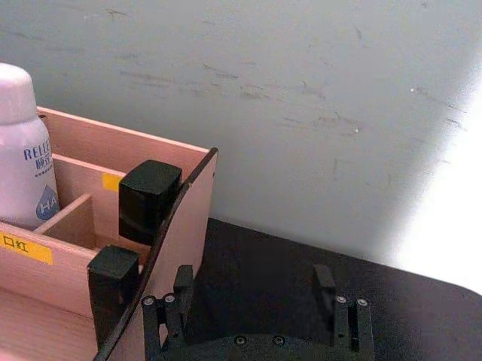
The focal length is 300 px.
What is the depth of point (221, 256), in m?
0.336
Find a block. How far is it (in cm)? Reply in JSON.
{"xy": [149, 198], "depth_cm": 17.0}
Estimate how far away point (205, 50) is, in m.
0.310
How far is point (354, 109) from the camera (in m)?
0.309
